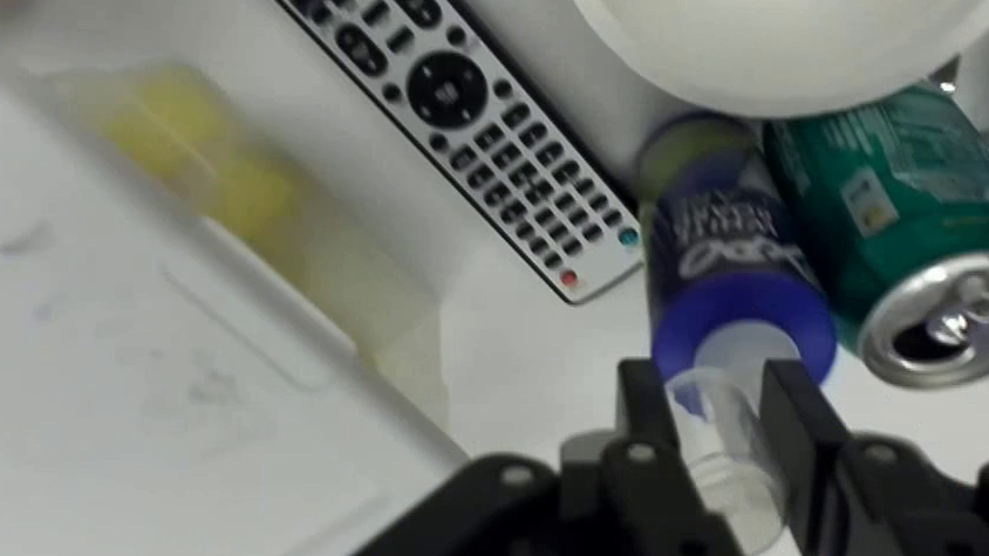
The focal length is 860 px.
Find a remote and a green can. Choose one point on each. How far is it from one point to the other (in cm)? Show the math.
Remote: pixel (447, 90), depth: about 31.1 cm
Green can: pixel (899, 179), depth: about 25.0 cm
Difference in the image plane: about 14.5 cm
Depth difference = 31.1 - 25.0 = 6.1 cm
Total distance = sqrt(difference in the image plane^2 + depth difference^2) = sqrt(14.5^2 + 6.1^2) = 15.7 cm
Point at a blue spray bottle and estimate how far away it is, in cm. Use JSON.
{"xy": [722, 239], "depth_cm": 24.1}
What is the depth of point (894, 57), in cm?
27.0
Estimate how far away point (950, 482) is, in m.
0.13
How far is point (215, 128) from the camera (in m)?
0.33
